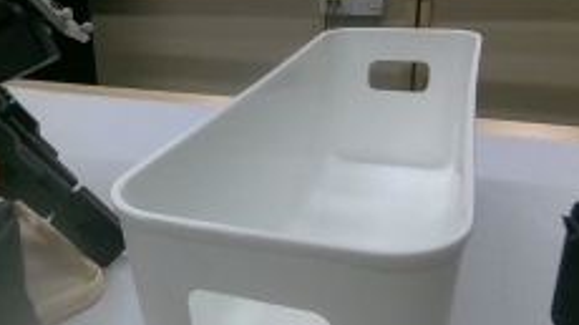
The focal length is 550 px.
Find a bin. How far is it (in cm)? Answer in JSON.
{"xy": [298, 260], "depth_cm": 13.2}
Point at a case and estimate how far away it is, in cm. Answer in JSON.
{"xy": [64, 275], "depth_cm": 29.4}
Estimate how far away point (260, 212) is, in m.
0.28
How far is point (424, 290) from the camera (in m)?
0.13
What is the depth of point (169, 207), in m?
0.19
